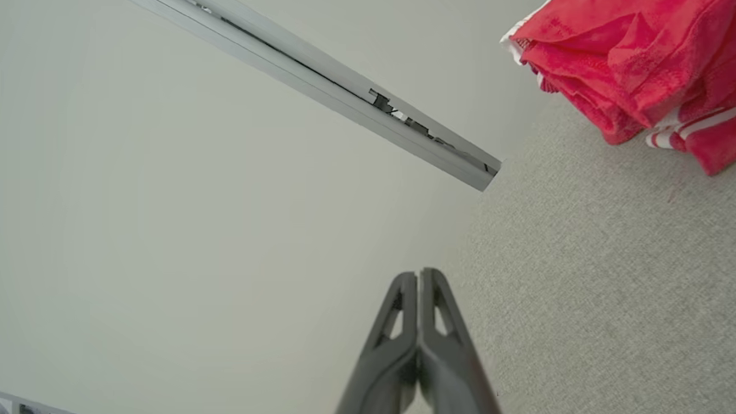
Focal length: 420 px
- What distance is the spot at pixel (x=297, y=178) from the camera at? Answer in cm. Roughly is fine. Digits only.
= 76
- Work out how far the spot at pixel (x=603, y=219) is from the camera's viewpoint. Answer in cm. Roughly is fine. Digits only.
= 26
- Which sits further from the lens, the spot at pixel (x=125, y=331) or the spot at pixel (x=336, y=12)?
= spot at pixel (x=125, y=331)
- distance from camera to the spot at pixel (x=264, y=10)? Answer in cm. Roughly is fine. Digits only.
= 67
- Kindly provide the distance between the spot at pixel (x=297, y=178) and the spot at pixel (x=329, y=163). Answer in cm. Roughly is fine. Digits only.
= 6
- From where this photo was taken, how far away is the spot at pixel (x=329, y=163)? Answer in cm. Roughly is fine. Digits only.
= 74
